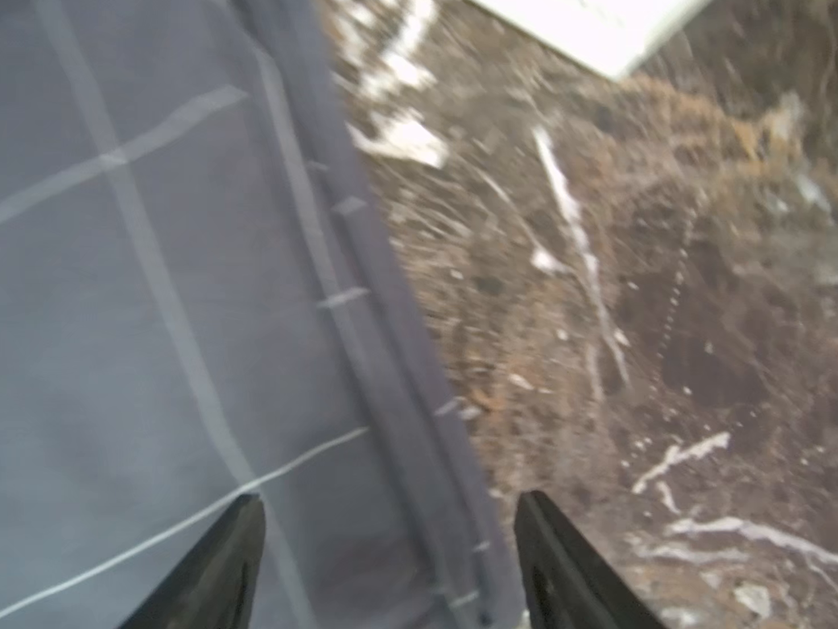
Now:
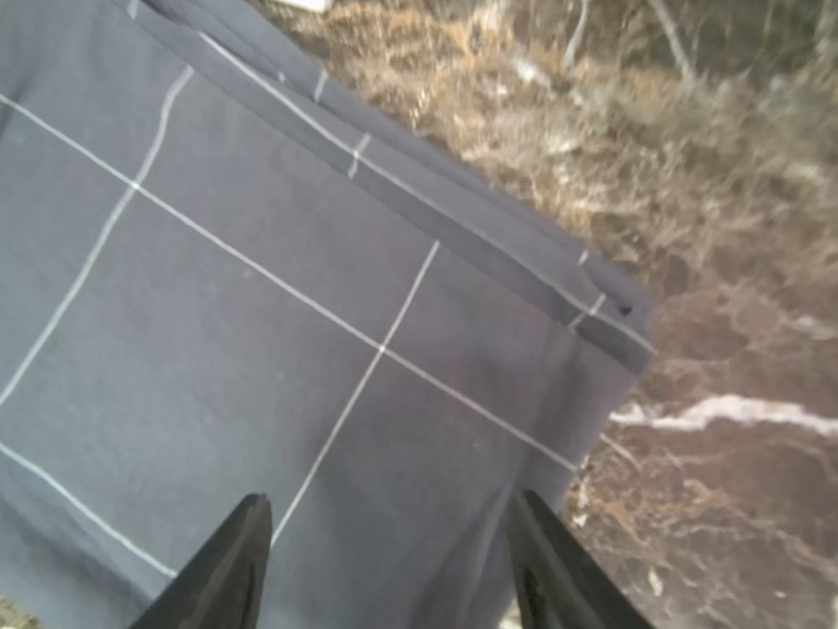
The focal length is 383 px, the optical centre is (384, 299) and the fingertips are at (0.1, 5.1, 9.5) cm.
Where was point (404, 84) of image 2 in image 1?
[684, 179]
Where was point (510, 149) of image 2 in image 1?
[781, 271]
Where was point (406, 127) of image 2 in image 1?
[681, 226]
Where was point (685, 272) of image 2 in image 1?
out of view
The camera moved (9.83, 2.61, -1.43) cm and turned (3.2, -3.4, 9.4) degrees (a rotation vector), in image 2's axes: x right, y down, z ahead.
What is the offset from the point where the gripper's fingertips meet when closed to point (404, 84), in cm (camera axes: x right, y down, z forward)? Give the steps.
In image 1: (684, 179)
Lens distortion: small
Without the rotation = (684, 179) rotated by (-3.2, 3.4, -9.4) degrees = (693, 147)
Disparity in x = 693 - 404 = 289 px
Pixels from centre = 693 - 384 = 309 px
Depth = (focal length * move right - pixels from centre * move ahead) / disparity = (383 * 9.83 - 309 * (-1.43)) / 289 = (3764.89 - (-441.87)) / 289 = 4206.76 / 289 = 14.6 cm
Right of the camera ≈ 0.7 cm
Down from the camera ≈ -7.7 cm
From the fingertips = (right, down, depth) - fingertips = (0.7, -7.7, 14.6) - (0.1, 5.1, 9.5) = (0.6, -12.8, 5.1) cm
Between the fingers? no
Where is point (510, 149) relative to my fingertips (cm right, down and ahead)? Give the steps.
In image 1: (781, 271)
Lens distortion: small
Without the rotation = (781, 271) rotated by (-3.2, 3.4, -9.4) degrees = (819, 221)
Disparity in x = 819 - 510 = 309 px
Pixels from centre = 819 - 384 = 435 px
Depth = (focal length * move right - pixels from centre * move ahead) / disparity = (383 * 9.83 - 435 * (-1.43)) / 309 = (3764.89 - (-622.05)) / 309 = 4386.94 / 309 = 14.2 cm
Right of the camera ≈ 4.7 cm
Down from the camera ≈ -5.2 cm
From the fingertips = (right, down, depth) - fingertips = (4.7, -5.2, 14.2) - (0.1, 5.1, 9.5) = (4.6, -10.3, 4.7) cm
Between the fingers? no
